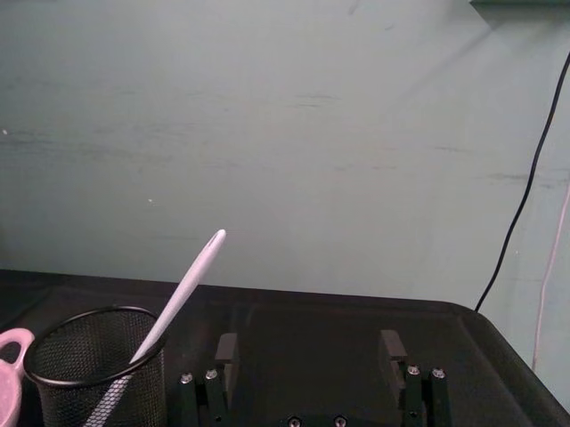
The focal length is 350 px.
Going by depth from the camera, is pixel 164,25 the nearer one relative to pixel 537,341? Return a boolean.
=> true
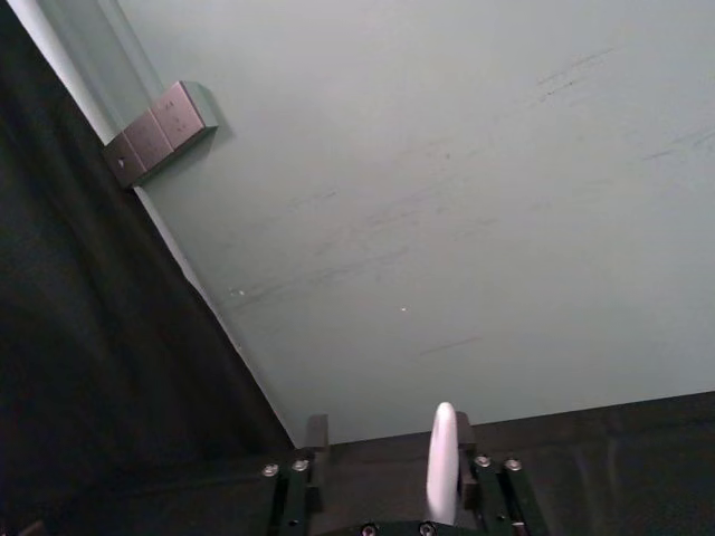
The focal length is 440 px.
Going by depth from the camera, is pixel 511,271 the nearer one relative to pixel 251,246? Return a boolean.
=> true
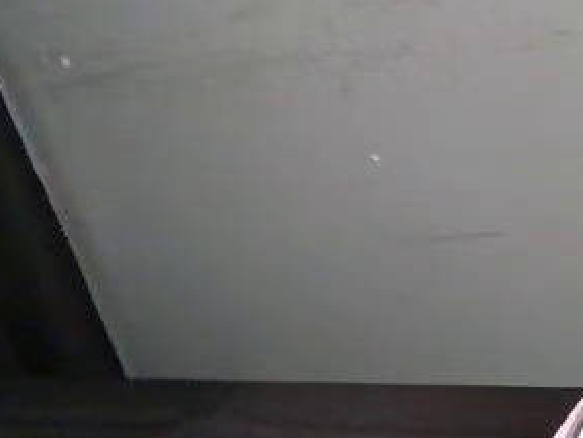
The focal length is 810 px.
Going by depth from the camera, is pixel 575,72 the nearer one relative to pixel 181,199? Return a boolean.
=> true
